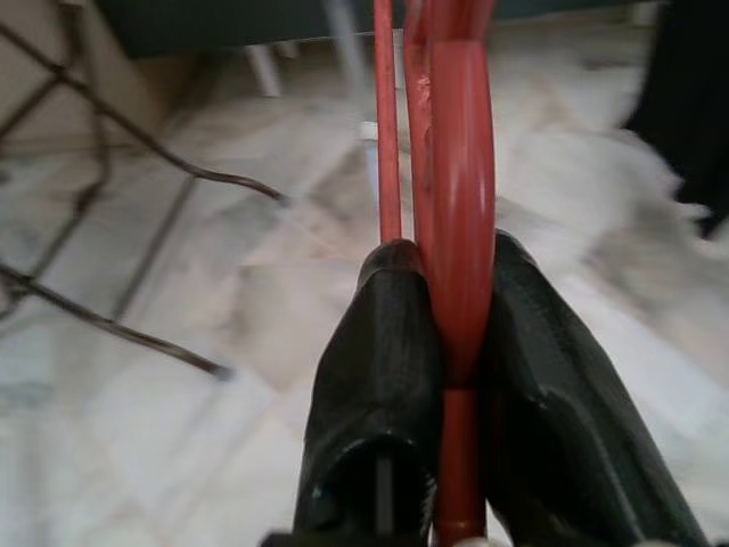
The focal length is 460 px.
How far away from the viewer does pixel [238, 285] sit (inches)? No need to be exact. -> about 39 inches
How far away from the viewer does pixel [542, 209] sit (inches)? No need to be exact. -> about 38 inches
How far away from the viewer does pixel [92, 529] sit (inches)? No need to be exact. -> about 31 inches
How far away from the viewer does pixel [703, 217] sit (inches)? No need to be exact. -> about 32 inches
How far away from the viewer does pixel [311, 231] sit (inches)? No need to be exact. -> about 41 inches
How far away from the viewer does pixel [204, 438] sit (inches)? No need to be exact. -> about 32 inches
